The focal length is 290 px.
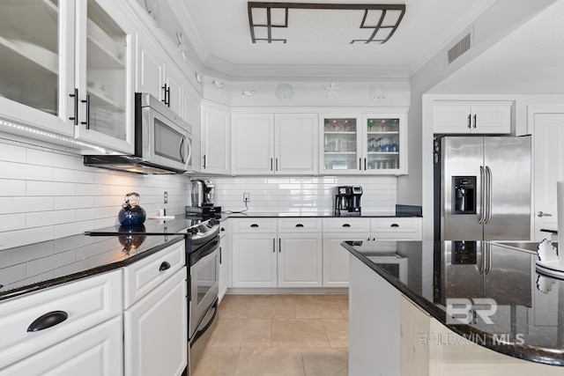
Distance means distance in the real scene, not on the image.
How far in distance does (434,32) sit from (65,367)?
11.2 ft

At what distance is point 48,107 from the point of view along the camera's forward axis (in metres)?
1.08

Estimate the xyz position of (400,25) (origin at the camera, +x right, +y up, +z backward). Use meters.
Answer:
(1.07, 1.47, -2.58)

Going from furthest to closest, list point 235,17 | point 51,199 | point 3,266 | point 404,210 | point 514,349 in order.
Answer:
point 404,210, point 235,17, point 51,199, point 3,266, point 514,349

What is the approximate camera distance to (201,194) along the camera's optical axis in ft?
10.5

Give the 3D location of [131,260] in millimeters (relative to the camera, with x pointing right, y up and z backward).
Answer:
(-588, -283, -1117)

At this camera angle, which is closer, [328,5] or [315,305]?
[328,5]

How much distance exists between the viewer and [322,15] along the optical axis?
229cm

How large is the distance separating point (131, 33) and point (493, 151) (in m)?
3.36

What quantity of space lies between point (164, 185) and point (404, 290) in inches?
98.8

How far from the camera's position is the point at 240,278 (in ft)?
10.6

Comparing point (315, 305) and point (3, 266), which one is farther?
point (315, 305)

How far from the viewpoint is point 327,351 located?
6.86 ft

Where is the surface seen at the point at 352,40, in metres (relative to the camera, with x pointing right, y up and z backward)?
(0.66, 1.36, -2.64)

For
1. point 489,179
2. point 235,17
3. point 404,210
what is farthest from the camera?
point 404,210

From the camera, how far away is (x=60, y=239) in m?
1.46

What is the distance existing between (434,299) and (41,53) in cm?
156

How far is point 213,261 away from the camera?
2.39 meters

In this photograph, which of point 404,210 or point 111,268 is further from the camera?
point 404,210

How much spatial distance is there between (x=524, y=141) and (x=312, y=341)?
115 inches

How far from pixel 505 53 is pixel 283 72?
6.98 ft

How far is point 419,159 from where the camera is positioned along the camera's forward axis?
317 cm

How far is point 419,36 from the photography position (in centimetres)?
275
